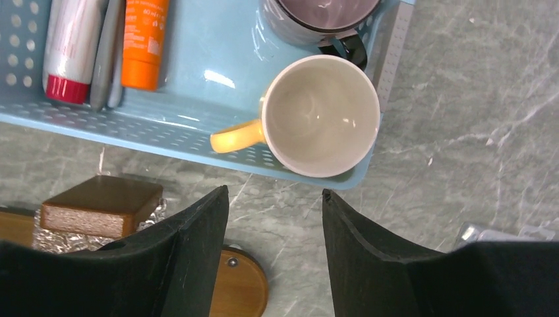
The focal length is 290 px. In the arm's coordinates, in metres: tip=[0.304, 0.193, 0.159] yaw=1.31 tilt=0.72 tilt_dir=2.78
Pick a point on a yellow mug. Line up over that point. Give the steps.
Yellow mug: pixel (317, 123)
Spot straight below the gripper: (269, 168)
Gap right in the image ≈ 0.048 m
Gap up in the image ≈ 0.030 m
Image right, in the arm's axes = (cos(yaw), sin(yaw)) = (cos(1.31), sin(1.31)) = (0.258, 0.966)
Image up, in the arm's axes = (-sin(yaw), cos(yaw)) = (-0.966, 0.258)
Move = gap right × image right + gap up × image up = 0.048 × (0.258, 0.966) + 0.030 × (-0.966, 0.258) = (-0.017, 0.054) m
Goal = tip + move = (0.304, 0.193) + (-0.017, 0.054) = (0.287, 0.247) m
Distance to move = √((-0.017)² + 0.054²) = 0.057 m
Lined up before moving (within 0.02 m)? 0.057 ≥ 0.02, so no
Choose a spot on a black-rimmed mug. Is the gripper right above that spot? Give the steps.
Black-rimmed mug: pixel (332, 16)
Spot straight below the gripper: (269, 168)
Gap right in the image ≈ 0.062 m
Gap up in the image ≈ 0.131 m
Image right, in the arm's axes = (cos(yaw), sin(yaw)) = (cos(1.31), sin(1.31)) = (0.258, 0.966)
Image up, in the arm's axes = (-sin(yaw), cos(yaw)) = (-0.966, 0.258)
Move = gap right × image right + gap up × image up = 0.062 × (0.258, 0.966) + 0.131 × (-0.966, 0.258) = (-0.111, 0.094) m
Goal = tip + move = (0.304, 0.193) + (-0.111, 0.094) = (0.193, 0.287) m
Distance to move = √((-0.111)² + 0.094²) = 0.145 m
Lined up (within 0.02 m)? 0.145 ≥ 0.02, so no
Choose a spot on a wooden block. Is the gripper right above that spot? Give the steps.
Wooden block: pixel (101, 208)
Spot straight below the gripper: (269, 168)
Gap right in the image ≈ -0.117 m
Gap up in the image ≈ -0.025 m
Image right, in the arm's axes = (cos(yaw), sin(yaw)) = (cos(1.31), sin(1.31)) = (0.258, 0.966)
Image up, in the arm's axes = (-sin(yaw), cos(yaw)) = (-0.966, 0.258)
Move = gap right × image right + gap up × image up = -0.117 × (0.258, 0.966) + (-0.025) × (-0.966, 0.258) = (-0.006, -0.119) m
Goal = tip + move = (0.304, 0.193) + (-0.006, -0.119) = (0.298, 0.074) m
Distance to move = √((-0.006)² + (-0.119)²) = 0.119 m
Lined up (within 0.02 m)? 0.119 ≥ 0.02, so no
